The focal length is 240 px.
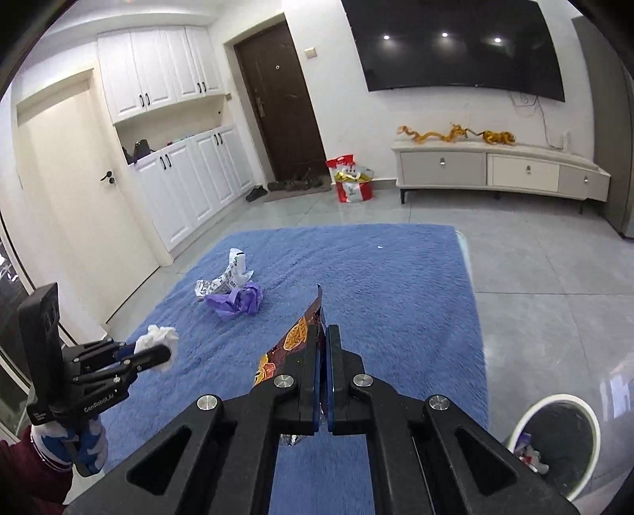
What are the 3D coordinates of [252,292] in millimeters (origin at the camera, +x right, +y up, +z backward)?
(-101, -34, -344)

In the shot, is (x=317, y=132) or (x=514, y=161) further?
(x=317, y=132)

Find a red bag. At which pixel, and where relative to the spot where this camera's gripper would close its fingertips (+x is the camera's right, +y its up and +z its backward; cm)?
(353, 187), offset (23.4, 65.6, -164.0)

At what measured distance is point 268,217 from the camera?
207.1 centimetres

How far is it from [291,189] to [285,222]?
2.597ft

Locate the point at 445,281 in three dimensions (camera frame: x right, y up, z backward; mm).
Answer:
(170, -17, -306)

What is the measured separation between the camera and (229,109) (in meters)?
2.27

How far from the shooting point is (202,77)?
1766 millimetres

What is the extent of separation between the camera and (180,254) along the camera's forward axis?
1970 millimetres

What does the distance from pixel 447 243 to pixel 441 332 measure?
182mm

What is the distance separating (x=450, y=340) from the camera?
23.5cm

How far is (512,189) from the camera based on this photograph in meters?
1.20

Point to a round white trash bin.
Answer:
(555, 448)

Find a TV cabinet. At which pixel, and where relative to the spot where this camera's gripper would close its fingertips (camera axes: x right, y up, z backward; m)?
(499, 166), offset (1.143, 0.698, -1.036)

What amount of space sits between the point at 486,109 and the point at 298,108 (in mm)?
1904

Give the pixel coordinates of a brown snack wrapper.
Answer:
(297, 341)

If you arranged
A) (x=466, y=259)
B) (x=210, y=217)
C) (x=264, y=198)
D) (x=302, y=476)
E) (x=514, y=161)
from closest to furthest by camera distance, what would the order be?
(x=302, y=476) → (x=466, y=259) → (x=514, y=161) → (x=210, y=217) → (x=264, y=198)

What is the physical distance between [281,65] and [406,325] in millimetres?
2898

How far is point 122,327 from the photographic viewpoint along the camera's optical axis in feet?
4.23

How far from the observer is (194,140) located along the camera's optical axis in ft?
6.27

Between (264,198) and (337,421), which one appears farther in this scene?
(264,198)
